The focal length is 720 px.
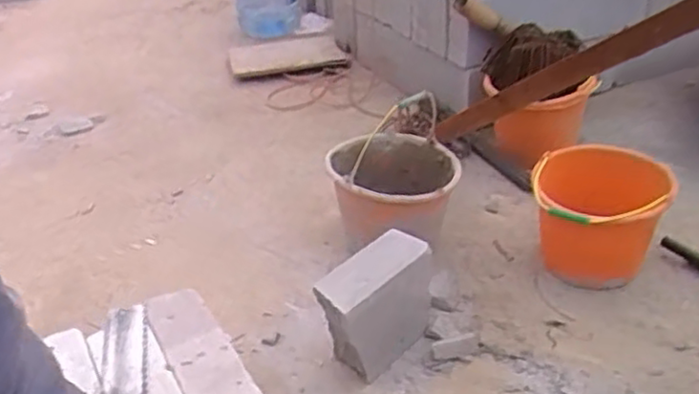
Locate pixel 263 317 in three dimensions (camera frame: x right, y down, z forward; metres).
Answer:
(-0.187, 0.261, 1.556)

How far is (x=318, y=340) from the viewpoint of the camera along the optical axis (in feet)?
4.824

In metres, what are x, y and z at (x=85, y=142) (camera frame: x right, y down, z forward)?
(-0.878, -0.179, 2.398)

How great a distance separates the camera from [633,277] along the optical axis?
1559 millimetres

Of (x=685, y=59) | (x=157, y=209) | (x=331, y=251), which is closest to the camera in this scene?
(x=331, y=251)

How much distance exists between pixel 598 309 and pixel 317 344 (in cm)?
59.5

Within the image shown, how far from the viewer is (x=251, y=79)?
280.6cm

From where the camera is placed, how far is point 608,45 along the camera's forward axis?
3.993ft

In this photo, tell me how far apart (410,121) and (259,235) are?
0.639 meters

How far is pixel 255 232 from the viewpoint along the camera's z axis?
6.124 ft

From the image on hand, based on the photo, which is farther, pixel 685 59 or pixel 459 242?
pixel 685 59

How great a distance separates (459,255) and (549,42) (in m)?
0.627

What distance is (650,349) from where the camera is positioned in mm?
1411

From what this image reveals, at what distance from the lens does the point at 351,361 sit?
51.96 inches

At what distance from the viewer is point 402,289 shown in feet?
4.470

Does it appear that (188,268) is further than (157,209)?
No

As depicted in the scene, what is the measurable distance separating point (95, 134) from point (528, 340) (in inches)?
62.81

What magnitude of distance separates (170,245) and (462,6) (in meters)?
1.001

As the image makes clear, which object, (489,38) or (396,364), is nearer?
(396,364)

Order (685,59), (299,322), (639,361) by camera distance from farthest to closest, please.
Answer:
(685,59)
(299,322)
(639,361)

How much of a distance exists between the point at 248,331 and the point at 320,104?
4.019ft

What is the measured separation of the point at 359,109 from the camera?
2.507 metres

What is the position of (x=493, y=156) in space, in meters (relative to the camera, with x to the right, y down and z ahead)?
(0.426, -0.120, 2.138)
